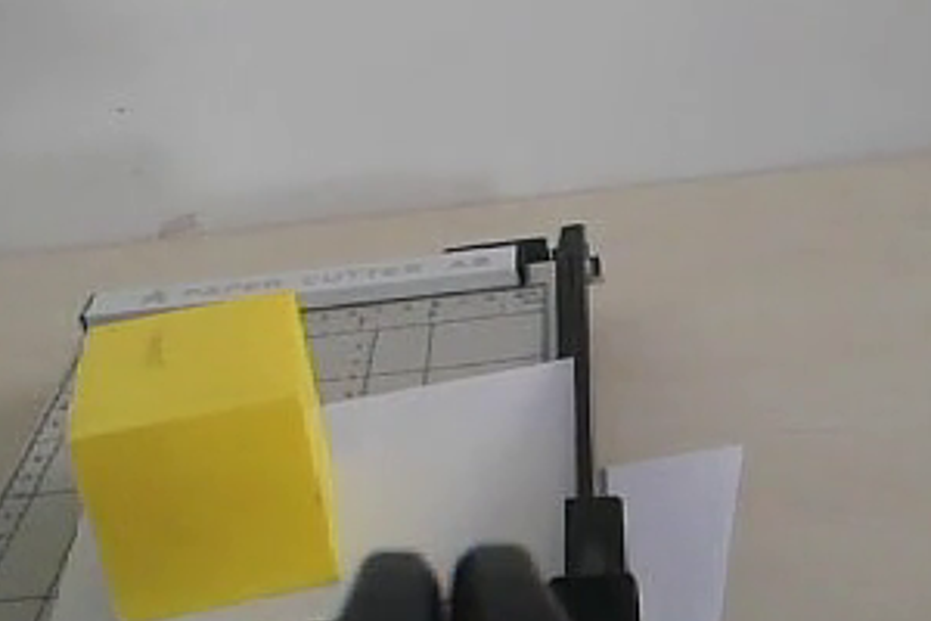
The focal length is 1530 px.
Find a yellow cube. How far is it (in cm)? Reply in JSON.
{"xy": [197, 430], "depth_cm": 38.2}
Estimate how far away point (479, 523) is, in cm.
42.0
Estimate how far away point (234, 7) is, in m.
0.664
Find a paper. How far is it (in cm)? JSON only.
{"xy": [681, 501], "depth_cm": 47.3}
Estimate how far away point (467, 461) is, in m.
0.447
